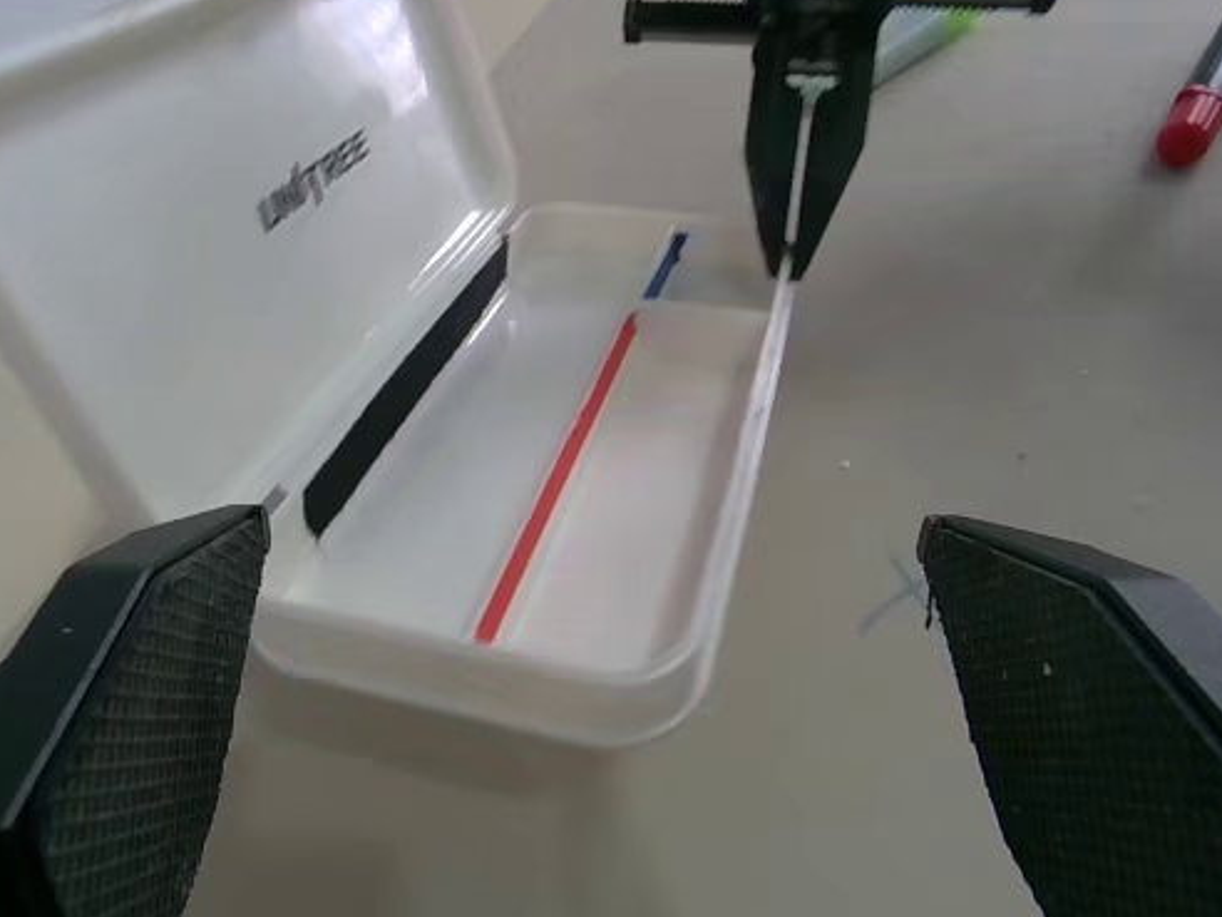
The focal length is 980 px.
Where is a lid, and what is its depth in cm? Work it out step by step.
Location: (214, 200)
Opposite edges: (147, 0), (310, 446)
Size in pixels = sqrt((310 - 147)^2 + (446 - 0)^2) = 475 px
True size: about 10.2 cm
Distance = focal length * true size / size in pixels = 980 * 10.2 / 475 = 21.0 cm
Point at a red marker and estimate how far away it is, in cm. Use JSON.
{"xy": [1195, 118], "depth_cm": 34.6}
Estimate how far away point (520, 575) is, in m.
0.241
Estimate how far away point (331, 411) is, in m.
0.247
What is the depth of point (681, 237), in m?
0.340
